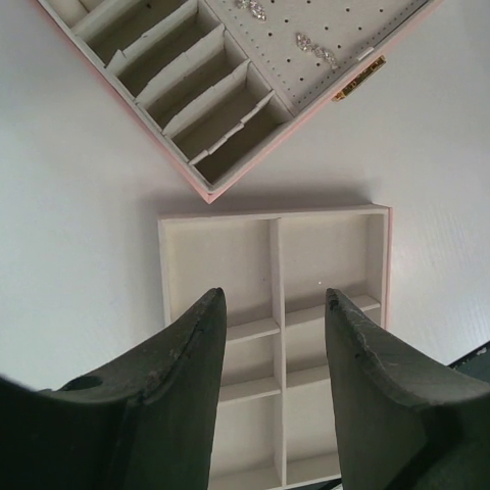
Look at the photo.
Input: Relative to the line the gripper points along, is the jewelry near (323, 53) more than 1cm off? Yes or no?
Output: Yes
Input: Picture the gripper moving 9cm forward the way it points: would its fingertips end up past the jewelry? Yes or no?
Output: No
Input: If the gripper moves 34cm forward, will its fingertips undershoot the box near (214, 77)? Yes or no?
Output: No
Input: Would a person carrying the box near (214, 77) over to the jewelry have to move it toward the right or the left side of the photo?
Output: right
